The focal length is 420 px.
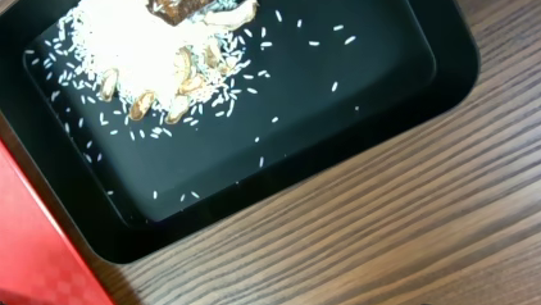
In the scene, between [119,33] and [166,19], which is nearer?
[166,19]

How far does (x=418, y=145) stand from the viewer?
0.29 metres

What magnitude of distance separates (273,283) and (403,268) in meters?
0.09

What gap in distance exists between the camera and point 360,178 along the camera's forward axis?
0.30 metres

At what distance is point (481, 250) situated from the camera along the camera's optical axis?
0.30 m

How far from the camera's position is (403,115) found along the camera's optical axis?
27.2 centimetres

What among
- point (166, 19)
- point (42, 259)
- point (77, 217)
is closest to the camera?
point (166, 19)

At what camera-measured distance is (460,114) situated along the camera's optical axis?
0.28 metres

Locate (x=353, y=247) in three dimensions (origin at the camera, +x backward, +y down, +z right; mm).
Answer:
(-309, 69, 59)

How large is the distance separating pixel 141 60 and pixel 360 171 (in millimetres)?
168

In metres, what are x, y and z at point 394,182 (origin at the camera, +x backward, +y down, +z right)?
(-0.296, 0.021, 0.082)

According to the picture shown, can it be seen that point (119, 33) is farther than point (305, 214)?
No

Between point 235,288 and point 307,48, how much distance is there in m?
0.19

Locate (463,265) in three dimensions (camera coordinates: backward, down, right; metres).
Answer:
(-0.307, 0.080, 0.133)

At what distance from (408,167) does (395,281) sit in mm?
86

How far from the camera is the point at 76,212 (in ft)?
0.92

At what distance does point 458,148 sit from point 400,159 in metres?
0.04

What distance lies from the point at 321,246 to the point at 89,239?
0.17 metres

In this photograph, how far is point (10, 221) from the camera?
32.3 cm

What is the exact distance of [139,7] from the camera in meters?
0.27

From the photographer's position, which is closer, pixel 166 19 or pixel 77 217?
pixel 166 19

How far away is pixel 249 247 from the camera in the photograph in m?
0.32

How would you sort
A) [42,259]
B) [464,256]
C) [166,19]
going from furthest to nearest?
[42,259]
[464,256]
[166,19]
